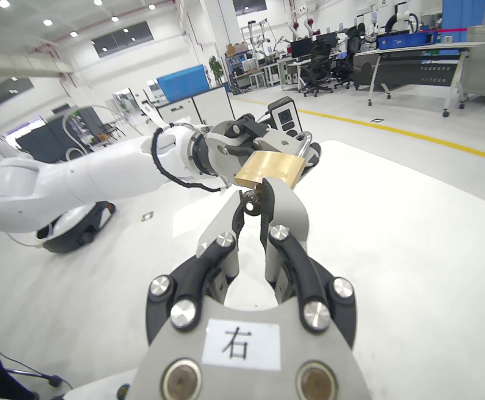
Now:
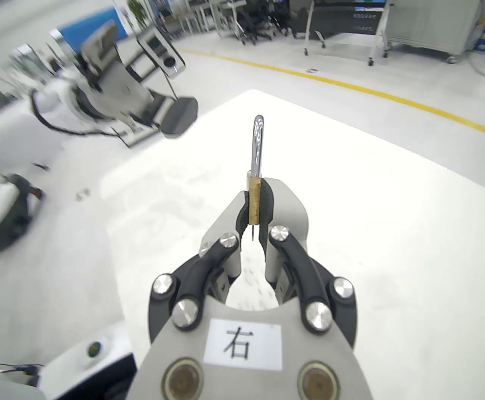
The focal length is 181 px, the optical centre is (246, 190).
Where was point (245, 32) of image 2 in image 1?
[307, 85]
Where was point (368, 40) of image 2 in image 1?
[441, 91]
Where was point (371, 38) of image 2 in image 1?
[445, 90]
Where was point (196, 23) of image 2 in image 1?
[263, 79]
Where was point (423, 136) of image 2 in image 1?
out of view
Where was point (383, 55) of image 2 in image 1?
[459, 107]
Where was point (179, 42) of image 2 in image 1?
[246, 94]
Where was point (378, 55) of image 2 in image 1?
[454, 106]
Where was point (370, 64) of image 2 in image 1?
[444, 115]
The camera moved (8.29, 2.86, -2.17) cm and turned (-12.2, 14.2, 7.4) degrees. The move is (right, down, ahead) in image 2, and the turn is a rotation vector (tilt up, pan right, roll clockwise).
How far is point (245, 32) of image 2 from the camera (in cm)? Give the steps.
Match in image 1: (307, 85)
Lens distortion: too large to triangulate
Estimated depth ≈ 398.9 cm
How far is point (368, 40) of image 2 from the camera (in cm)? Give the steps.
Match in image 1: (441, 91)
Lens distortion: too large to triangulate
Estimated depth ≈ 266.9 cm
